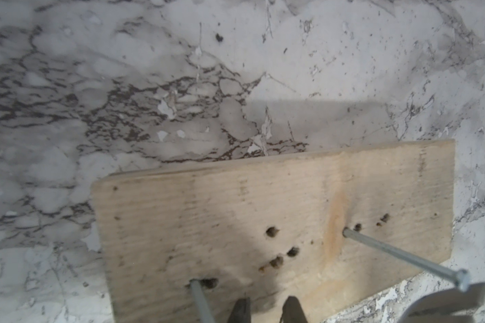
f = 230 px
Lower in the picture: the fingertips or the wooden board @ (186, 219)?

The fingertips.

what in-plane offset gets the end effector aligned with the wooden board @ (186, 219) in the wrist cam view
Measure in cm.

2.6 cm left, 4.0 cm up.

